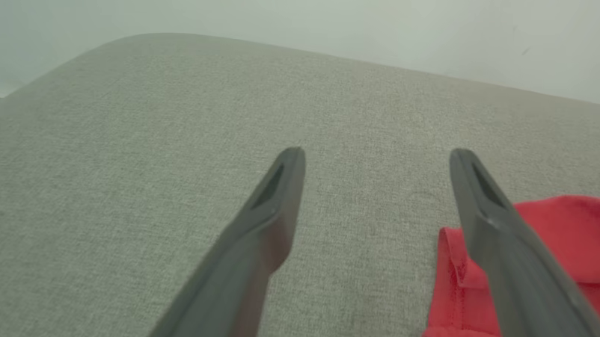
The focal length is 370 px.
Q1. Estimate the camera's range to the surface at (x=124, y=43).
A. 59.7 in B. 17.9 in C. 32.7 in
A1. B

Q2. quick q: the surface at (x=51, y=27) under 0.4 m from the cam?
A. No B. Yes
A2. A

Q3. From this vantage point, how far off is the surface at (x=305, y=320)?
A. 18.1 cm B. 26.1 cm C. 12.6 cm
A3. A

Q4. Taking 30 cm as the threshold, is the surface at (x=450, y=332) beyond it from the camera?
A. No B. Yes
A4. A

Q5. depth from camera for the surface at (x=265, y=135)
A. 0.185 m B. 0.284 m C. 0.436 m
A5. B

